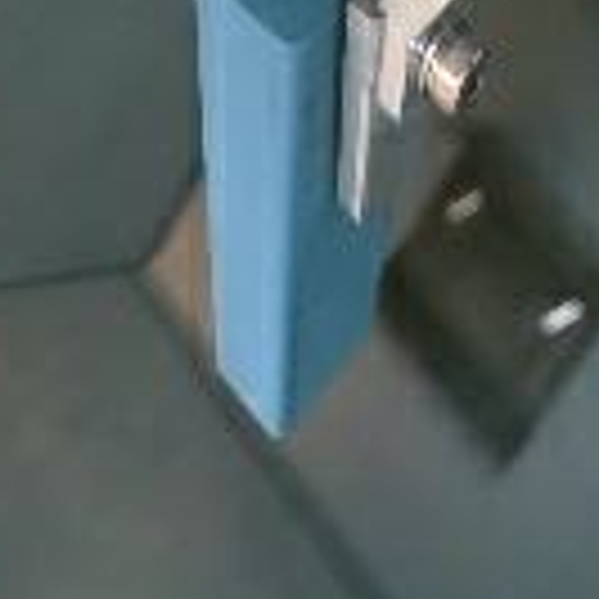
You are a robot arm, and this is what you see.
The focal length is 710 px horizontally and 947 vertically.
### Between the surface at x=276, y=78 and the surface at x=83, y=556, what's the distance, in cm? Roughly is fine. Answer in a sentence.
The estimated distance from the surface at x=83, y=556 to the surface at x=276, y=78 is 41cm.

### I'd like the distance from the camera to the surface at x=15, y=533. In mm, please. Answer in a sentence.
The surface at x=15, y=533 has a depth from the camera of 465mm.

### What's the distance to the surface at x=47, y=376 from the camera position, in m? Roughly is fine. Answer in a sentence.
Seen from the camera, the surface at x=47, y=376 lies at a depth of 0.51m.

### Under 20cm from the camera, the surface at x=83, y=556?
no

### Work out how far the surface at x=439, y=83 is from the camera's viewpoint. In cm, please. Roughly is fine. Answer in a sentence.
The camera sees the surface at x=439, y=83 at a depth of 11cm.

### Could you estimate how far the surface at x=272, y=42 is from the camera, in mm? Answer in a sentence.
The distance between the lens and the surface at x=272, y=42 is 112mm.

